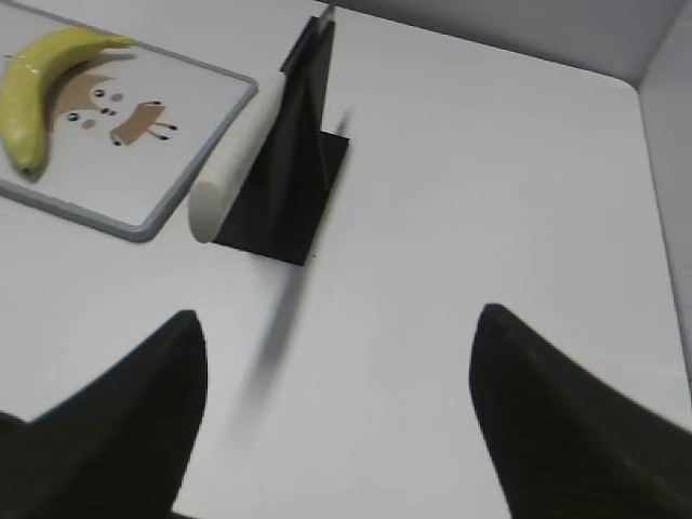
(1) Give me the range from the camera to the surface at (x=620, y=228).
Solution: about 48 cm
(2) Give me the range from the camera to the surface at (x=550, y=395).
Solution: about 8 cm
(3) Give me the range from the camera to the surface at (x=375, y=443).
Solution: about 34 cm
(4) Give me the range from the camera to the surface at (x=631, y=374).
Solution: about 39 cm
